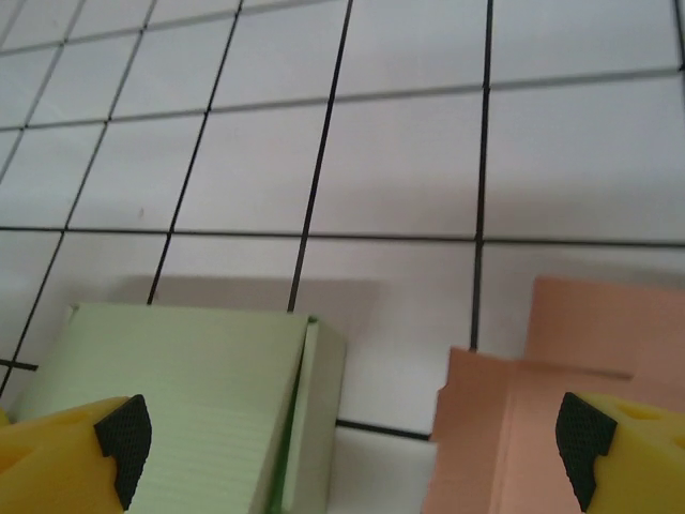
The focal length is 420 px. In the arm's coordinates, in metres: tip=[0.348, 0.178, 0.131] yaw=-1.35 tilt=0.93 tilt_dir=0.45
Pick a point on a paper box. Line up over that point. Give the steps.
Paper box: pixel (600, 337)
Spot straight below the gripper: (425, 436)
Gap right in the picture ~ 0.078 m
Gap up in the picture ~ 0.035 m
Picture right, in the arm's axes = (cos(yaw), sin(yaw)) = (cos(-1.35), sin(-1.35)) = (0.219, -0.976)
Picture up, in the arm's axes = (-sin(yaw), cos(yaw)) = (0.976, 0.219)
Move = gap right * picture right + gap up * picture up = 0.078 * (0.219, -0.976) + 0.035 * (0.976, 0.219) = (0.051, -0.068) m
Goal = tip + move = (0.348, 0.178) + (0.051, -0.068) = (0.399, 0.110) m
Length of the move = sqrt(0.051**2 + (-0.068)**2) = 0.085 m
Lined up before moving (within 0.02 m)? 0.085 >= 0.02, so no
